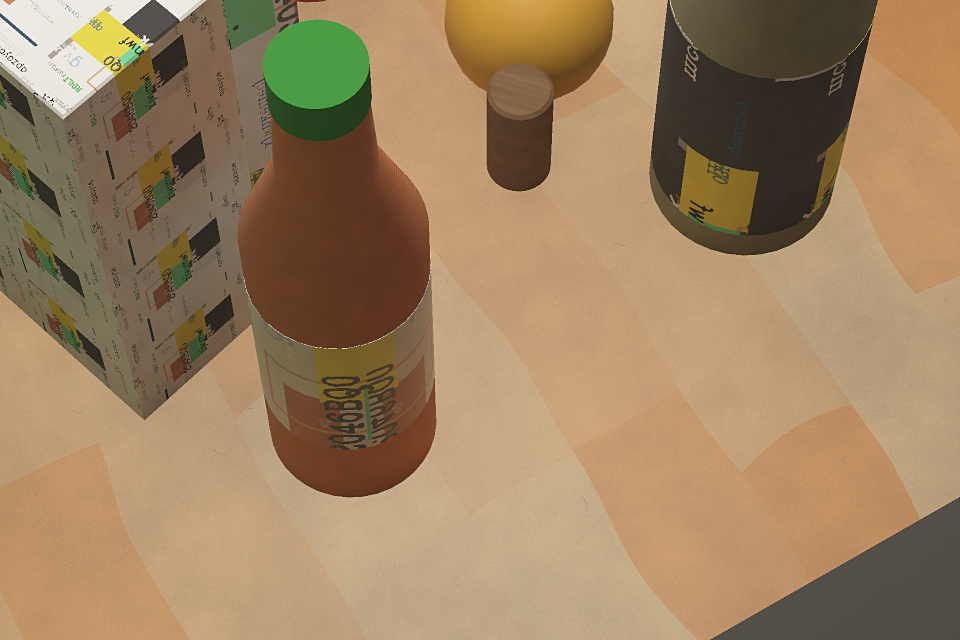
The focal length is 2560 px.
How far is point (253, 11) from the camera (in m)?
0.861
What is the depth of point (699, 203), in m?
0.931
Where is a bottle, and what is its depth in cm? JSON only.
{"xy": [337, 275], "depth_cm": 77.5}
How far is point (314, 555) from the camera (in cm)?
89.7
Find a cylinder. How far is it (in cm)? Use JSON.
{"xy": [519, 126], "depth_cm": 92.4}
